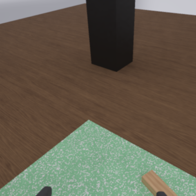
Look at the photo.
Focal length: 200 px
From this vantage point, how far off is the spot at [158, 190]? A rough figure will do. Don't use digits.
thirty-four centimetres
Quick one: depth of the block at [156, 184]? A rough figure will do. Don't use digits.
thirty-five centimetres
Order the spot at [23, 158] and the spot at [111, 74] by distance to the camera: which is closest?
the spot at [23, 158]
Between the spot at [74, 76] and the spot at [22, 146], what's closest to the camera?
the spot at [22, 146]
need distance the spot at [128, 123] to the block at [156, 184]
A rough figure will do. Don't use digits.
one hundred fourteen centimetres
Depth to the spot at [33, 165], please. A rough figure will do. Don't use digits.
forty-two centimetres
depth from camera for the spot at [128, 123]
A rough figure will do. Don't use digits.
one hundred forty-eight centimetres
